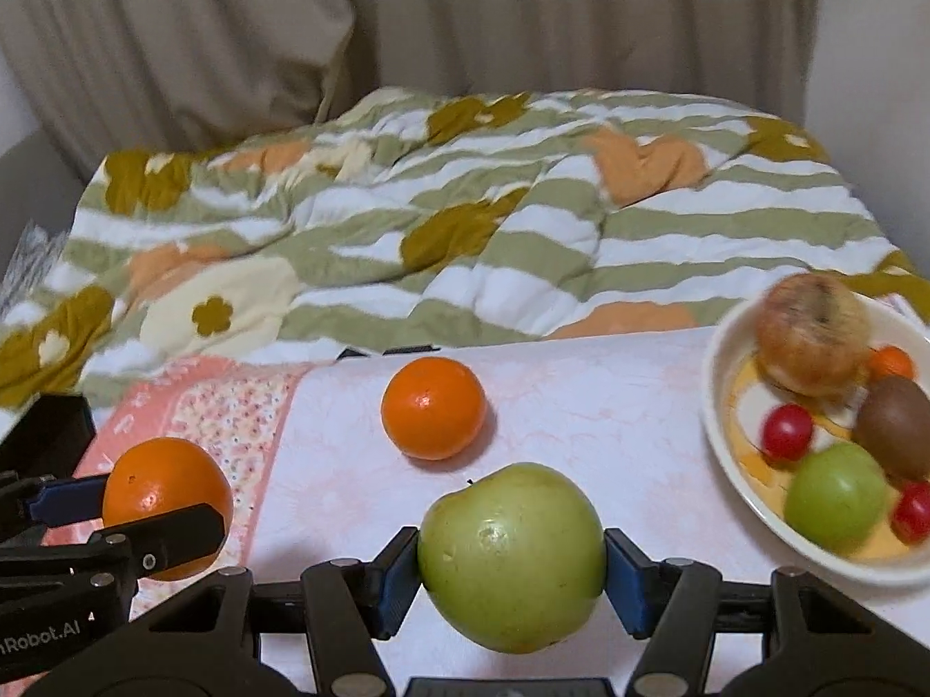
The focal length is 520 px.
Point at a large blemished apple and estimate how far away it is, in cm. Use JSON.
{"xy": [509, 553], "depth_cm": 11.3}
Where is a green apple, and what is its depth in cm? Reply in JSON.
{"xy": [836, 501], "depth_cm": 19.8}
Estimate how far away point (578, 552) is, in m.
0.12
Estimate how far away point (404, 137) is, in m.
0.92
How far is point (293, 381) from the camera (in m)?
0.34
